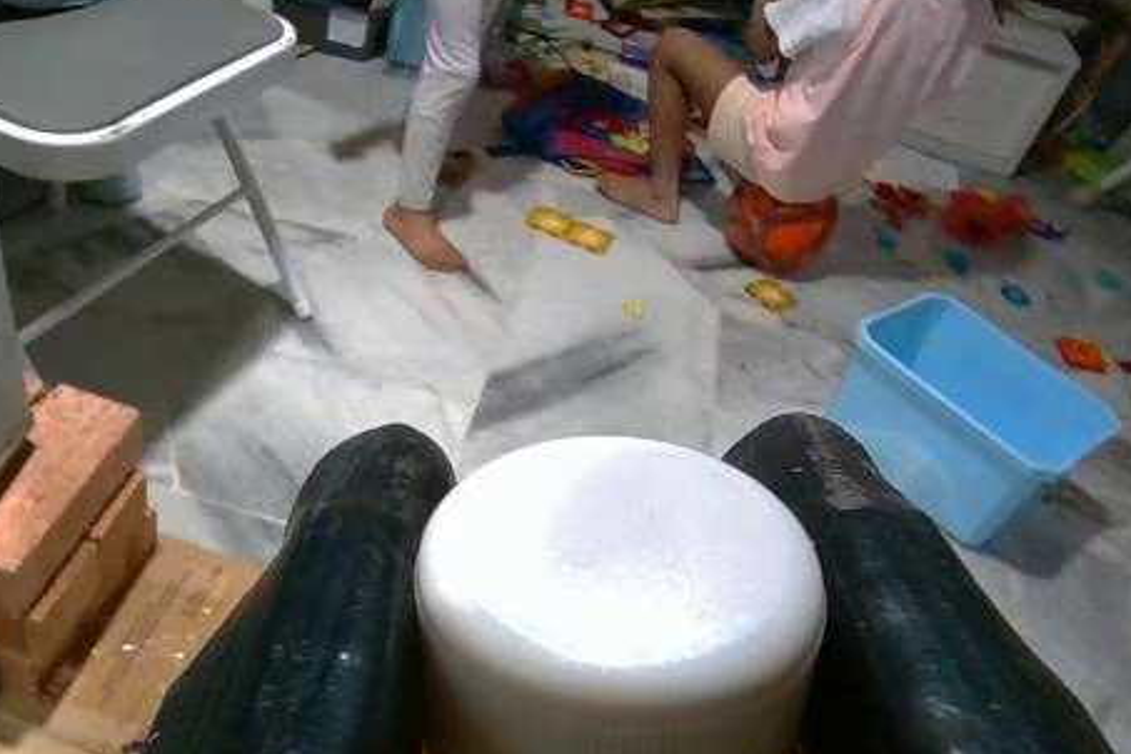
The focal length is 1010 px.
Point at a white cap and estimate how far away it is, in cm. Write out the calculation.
Location: (620, 595)
Endpoints: (425, 654), (815, 654)
Apparent size = 815 − 425 = 390 px
Physical size ≈ 2.5 cm
Distance = focal length × physical size / apparent size = 1010 × 2.5 / 390 = 6.5 cm
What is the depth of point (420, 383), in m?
1.299
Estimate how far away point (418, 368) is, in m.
1.318
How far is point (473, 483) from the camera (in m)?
0.076
